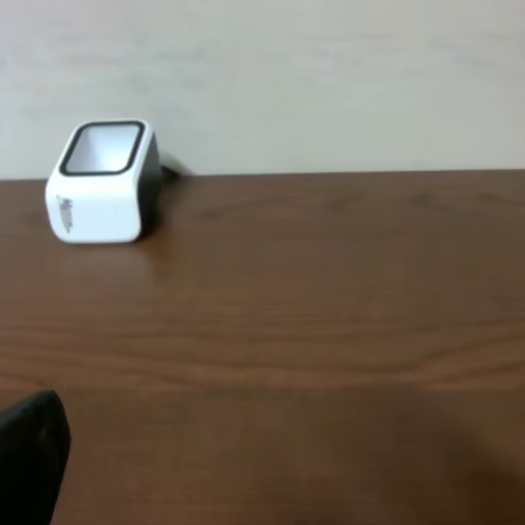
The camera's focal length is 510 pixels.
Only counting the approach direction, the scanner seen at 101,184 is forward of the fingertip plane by 0.366 m.
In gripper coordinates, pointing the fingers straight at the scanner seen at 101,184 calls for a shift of 0.192 m to the left and 0.062 m down.
